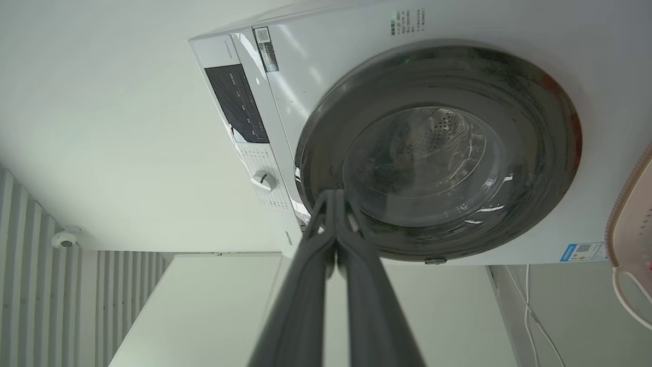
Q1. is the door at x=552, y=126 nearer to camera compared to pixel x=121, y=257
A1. Yes.

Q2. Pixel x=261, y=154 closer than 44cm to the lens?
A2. No.

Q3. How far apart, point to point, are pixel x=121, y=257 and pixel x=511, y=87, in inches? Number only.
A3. 106

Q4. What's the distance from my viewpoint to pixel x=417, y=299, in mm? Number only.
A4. 1350

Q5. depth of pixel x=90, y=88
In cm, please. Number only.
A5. 120

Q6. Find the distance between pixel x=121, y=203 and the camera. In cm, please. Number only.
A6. 166

